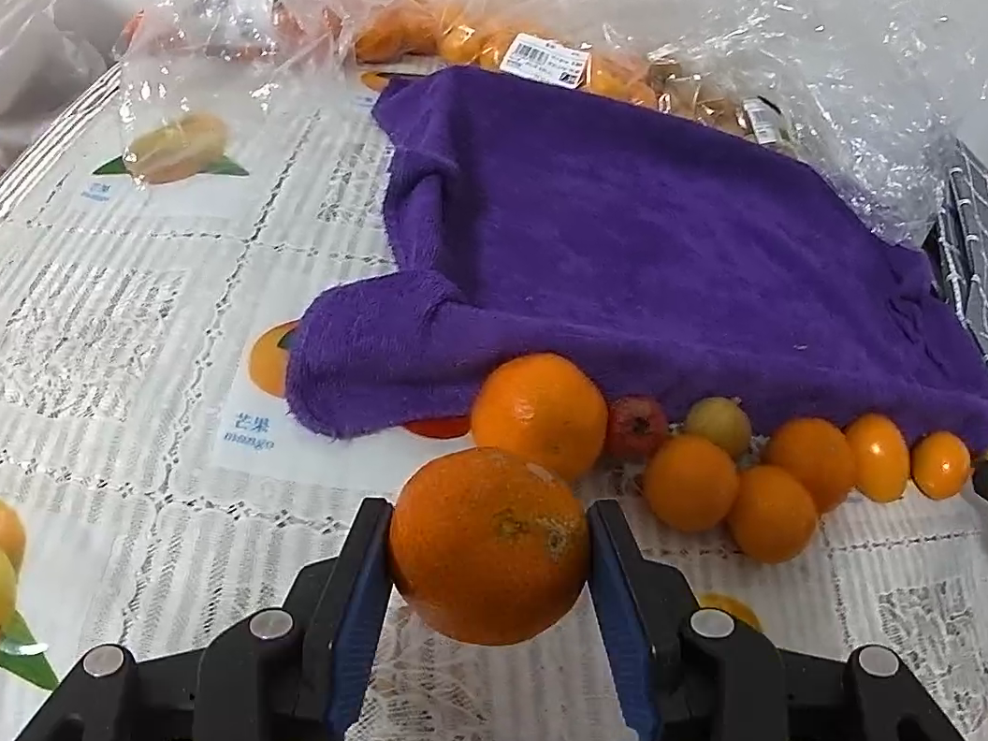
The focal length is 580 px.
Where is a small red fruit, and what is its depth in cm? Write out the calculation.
Pixel: (635, 428)
Opposite edges: (633, 463), (642, 398)
Size in the image = sqrt((642 - 633)^2 + (463 - 398)^2) = 66 px
Real size ≈ 2.2 cm
Distance from the camera = focal length * real size / size in the image = 580 * 2.2 / 66 = 19.3 cm
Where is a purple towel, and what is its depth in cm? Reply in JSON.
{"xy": [640, 244], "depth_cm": 28.1}
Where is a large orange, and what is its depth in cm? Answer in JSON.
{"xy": [490, 548], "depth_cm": 9.7}
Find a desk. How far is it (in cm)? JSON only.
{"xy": [125, 328], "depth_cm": 18.8}
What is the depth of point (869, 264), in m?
0.333
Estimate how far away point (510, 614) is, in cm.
9.8
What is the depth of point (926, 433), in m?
0.230
